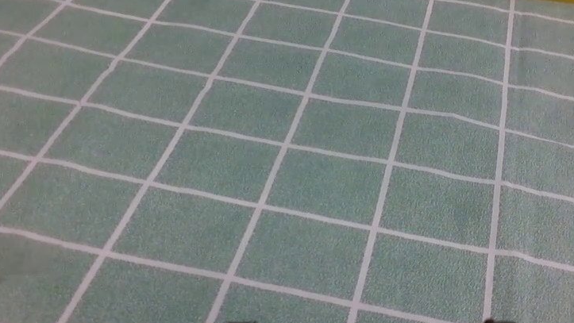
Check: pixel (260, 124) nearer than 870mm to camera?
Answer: yes
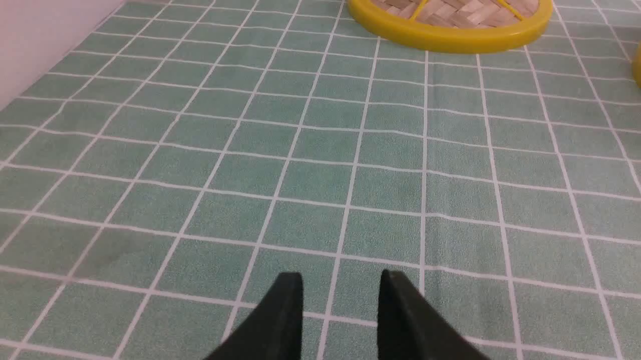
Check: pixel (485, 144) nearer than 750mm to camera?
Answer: yes
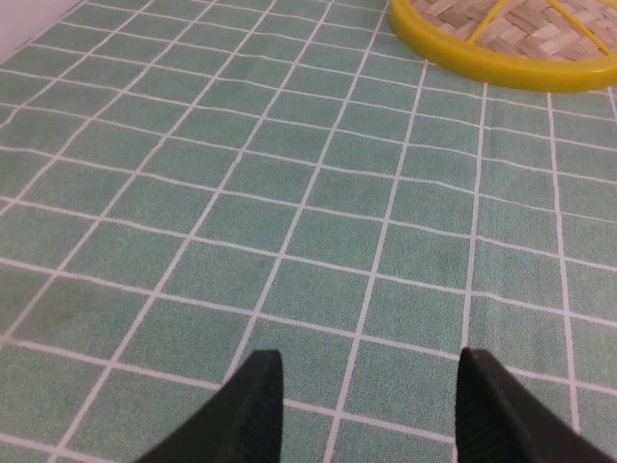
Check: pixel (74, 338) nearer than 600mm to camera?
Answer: yes
